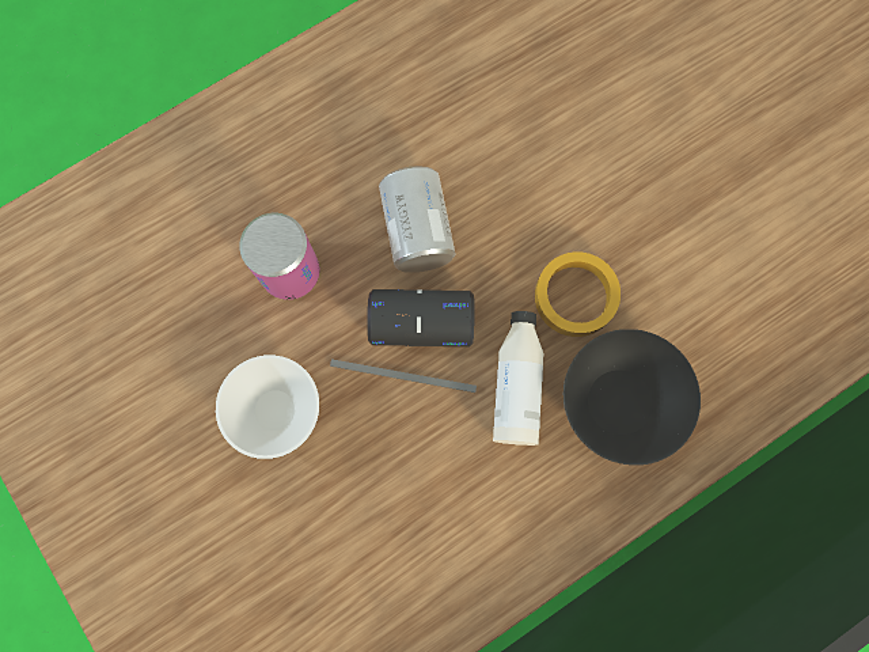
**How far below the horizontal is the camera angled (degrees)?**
about 78°

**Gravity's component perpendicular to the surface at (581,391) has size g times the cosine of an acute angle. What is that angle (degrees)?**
about 41°

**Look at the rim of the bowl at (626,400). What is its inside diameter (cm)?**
about 15 cm

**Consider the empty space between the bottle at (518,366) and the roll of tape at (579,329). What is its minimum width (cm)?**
about 1 cm

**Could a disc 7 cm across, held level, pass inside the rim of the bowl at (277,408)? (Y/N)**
Y

